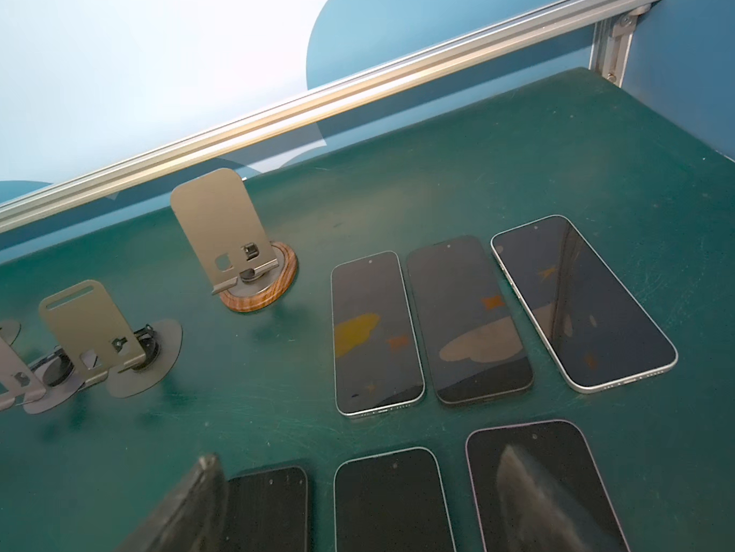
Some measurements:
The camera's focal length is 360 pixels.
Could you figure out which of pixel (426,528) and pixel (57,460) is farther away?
It would be pixel (57,460).

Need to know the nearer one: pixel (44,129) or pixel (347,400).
Pixel (347,400) is closest.

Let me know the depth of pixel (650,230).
31.3 centimeters or so.

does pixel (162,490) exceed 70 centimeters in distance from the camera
No.

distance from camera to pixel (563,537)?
I'd estimate 7.0 centimeters.

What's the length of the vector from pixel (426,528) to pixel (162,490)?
approx 20.5 centimeters

